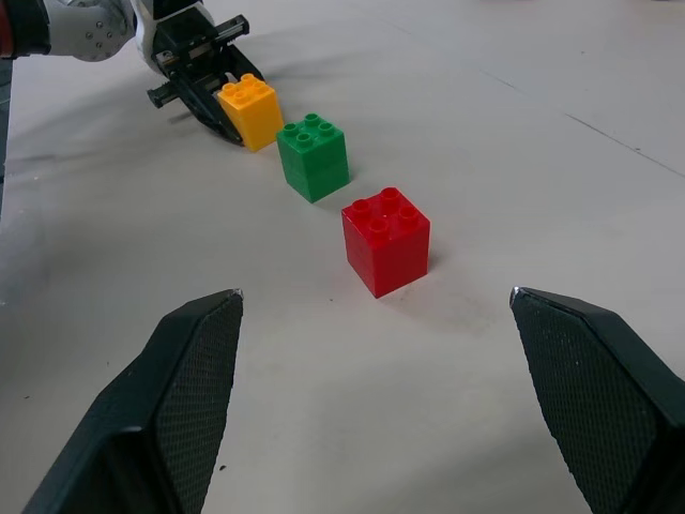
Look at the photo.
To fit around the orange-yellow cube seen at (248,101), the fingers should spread 35 millimetres.
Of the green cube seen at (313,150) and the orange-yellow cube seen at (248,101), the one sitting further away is the orange-yellow cube.
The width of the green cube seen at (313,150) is 41 millimetres.
